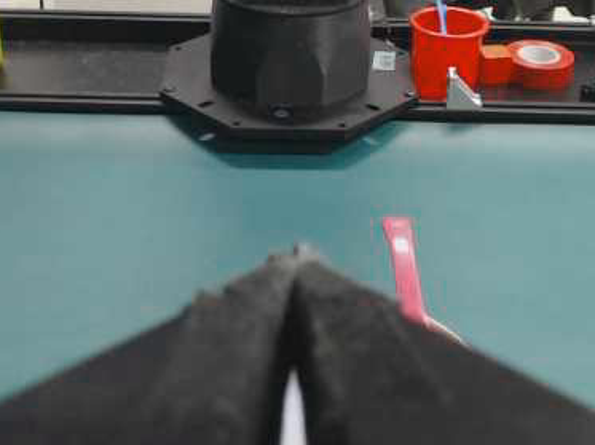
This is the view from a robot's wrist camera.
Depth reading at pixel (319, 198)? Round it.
71 cm
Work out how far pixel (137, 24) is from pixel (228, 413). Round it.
89 cm
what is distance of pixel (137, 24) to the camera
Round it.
92 cm
